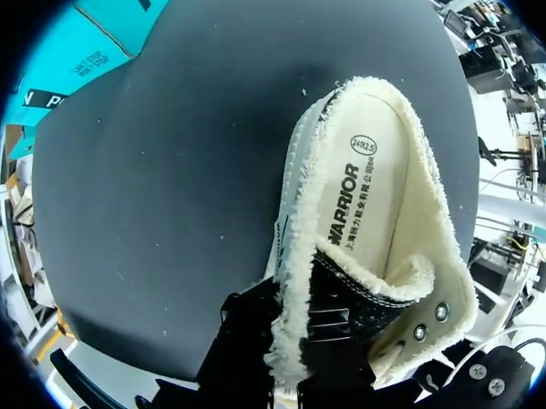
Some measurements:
So how far away from us is the cream insole at (374, 199) in this picture? -> 11.0 cm
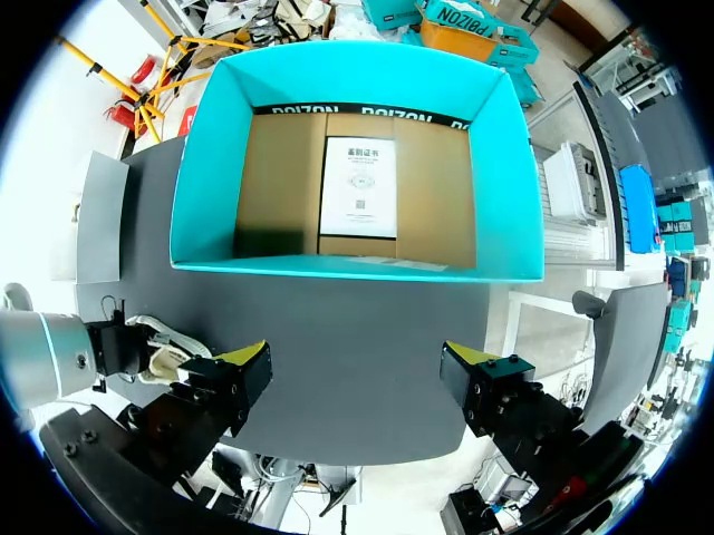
So how far away from us is point (435, 300) in this picture? -> 35.2 cm
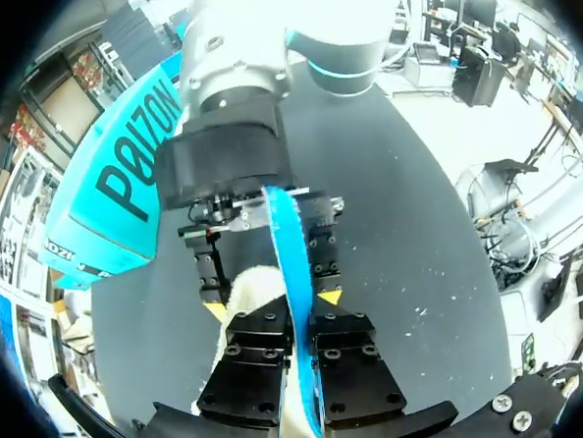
So how far away from us is point (161, 138) in this picture? -> 32.0 cm
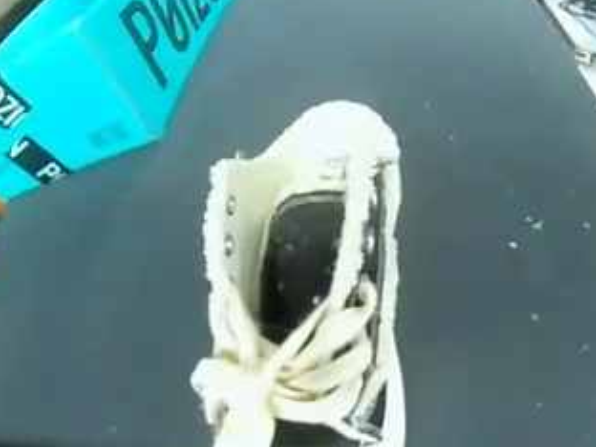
So how far away from us is the shoe at (310, 333) in this picture? -> 14.4 cm
